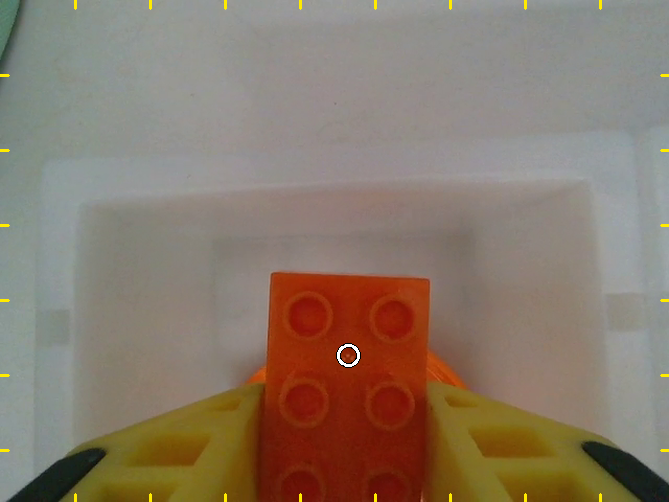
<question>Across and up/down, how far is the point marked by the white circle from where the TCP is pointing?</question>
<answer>Right 1 millimeter / up 19 millimeters</answer>
